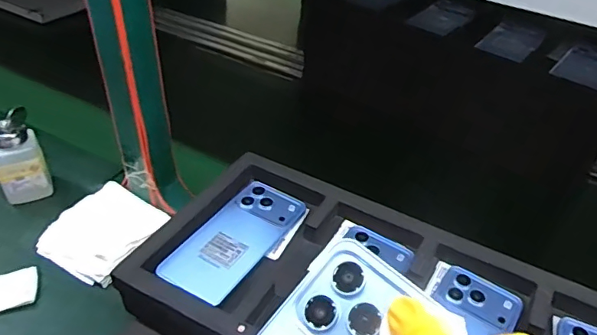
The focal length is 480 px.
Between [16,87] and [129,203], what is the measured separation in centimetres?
43.3

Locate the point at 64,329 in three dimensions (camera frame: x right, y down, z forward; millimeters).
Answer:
(-237, 164, 497)

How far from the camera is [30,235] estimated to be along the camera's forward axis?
583 mm

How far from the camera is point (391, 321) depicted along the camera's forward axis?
0.652 ft

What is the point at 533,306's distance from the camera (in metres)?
0.434

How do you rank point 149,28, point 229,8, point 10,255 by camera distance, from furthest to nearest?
point 229,8 → point 10,255 → point 149,28

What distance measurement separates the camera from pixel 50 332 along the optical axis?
0.493 m

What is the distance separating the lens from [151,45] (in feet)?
1.699

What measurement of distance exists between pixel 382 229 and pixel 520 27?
44.3cm

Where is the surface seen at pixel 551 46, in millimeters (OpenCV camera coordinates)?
(390, -187, 726)

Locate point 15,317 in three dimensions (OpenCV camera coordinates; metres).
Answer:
(-0.289, 0.154, 0.504)

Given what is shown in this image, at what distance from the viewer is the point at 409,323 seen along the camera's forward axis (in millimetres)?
190

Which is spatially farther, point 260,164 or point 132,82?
point 260,164

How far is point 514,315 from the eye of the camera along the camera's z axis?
437mm

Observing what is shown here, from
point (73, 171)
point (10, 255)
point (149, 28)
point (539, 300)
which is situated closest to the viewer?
point (539, 300)

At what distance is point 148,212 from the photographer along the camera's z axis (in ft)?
2.087

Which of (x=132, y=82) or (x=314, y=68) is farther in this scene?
(x=314, y=68)

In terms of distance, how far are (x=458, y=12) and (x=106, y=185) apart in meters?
0.585

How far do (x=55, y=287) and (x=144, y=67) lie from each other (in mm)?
259

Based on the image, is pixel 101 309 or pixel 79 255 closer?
pixel 101 309

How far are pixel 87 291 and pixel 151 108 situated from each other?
212 mm

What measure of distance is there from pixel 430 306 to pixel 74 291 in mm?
451

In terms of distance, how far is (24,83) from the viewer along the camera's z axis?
91.5 cm
